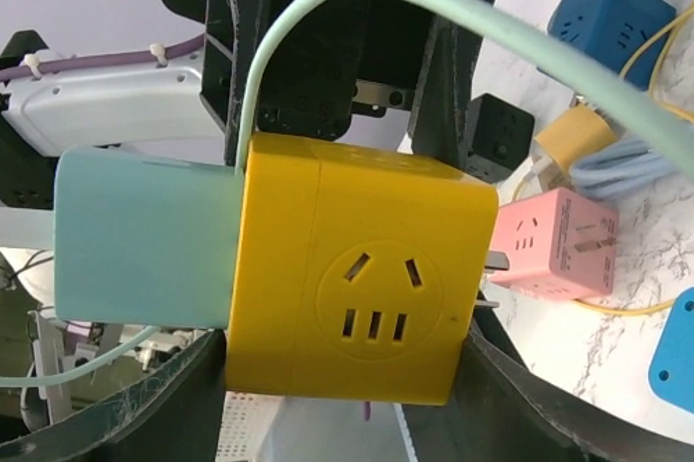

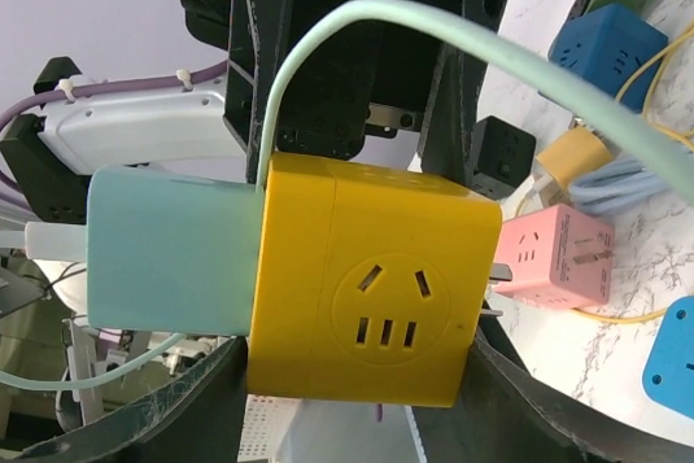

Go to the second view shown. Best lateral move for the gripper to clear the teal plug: right.
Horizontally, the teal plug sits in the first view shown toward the left.
